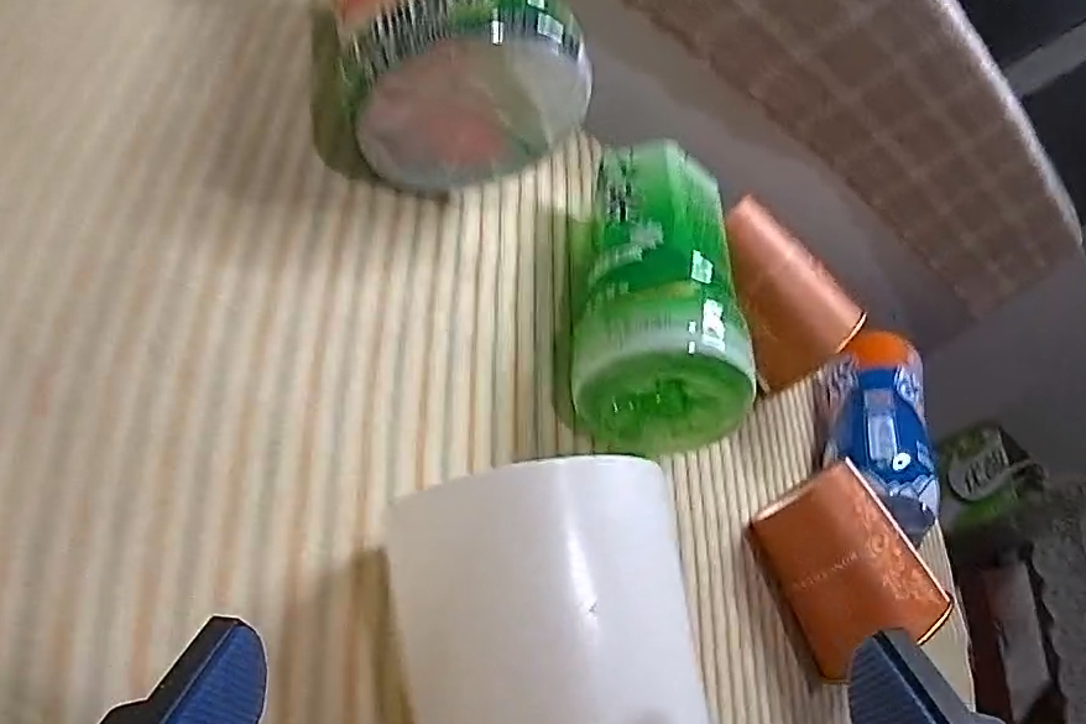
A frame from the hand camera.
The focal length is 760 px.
If the items were listed from top to bottom as they appear in the image, would the green-labelled jar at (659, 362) come before the plain white cup?
(1) no
(2) yes
=> 2
If someone viewed this photo upside down, would the green-labelled jar look higher than the plain white cup to them?
(1) no
(2) yes
=> 1
